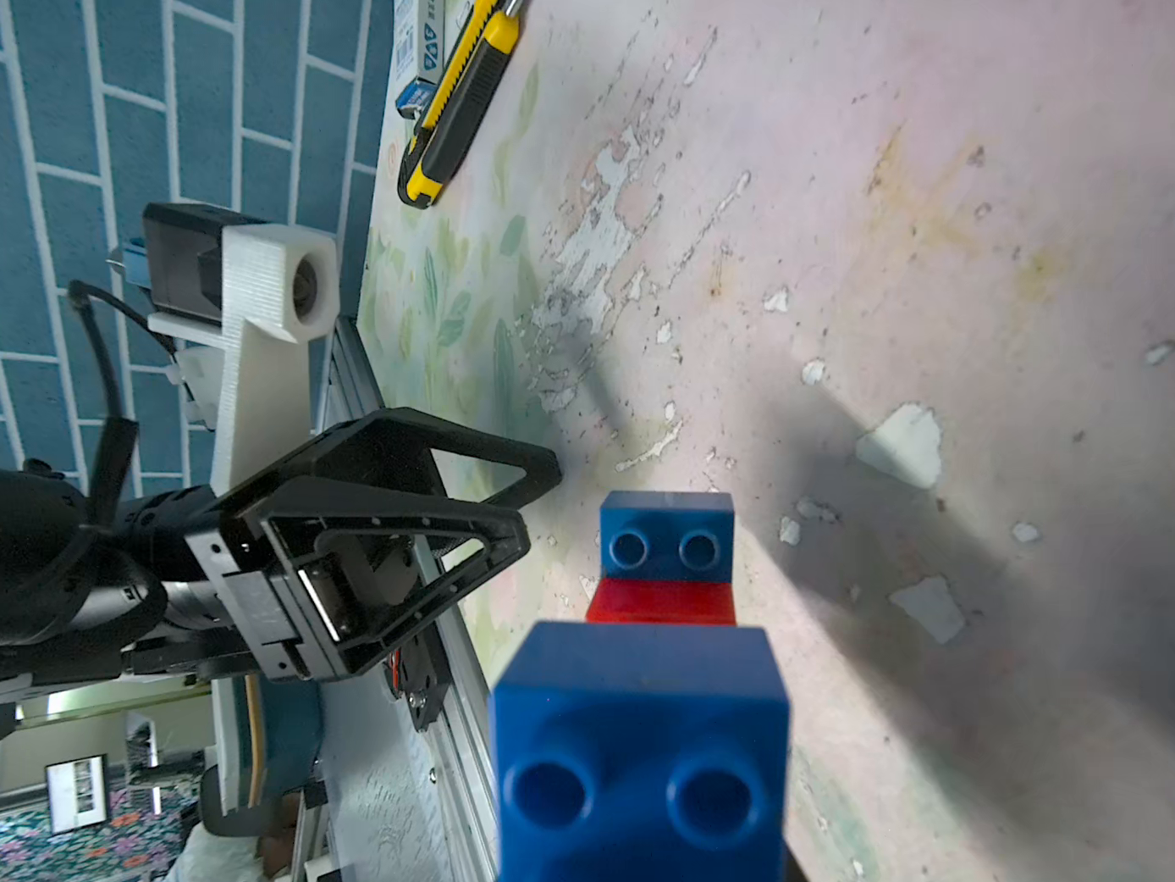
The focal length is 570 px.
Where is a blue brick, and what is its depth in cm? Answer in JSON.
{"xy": [640, 718], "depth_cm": 6.3}
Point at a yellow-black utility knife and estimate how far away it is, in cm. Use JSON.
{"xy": [449, 125], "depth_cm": 30.1}
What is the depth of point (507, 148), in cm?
28.2
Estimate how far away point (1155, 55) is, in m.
0.099
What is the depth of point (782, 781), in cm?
6.3
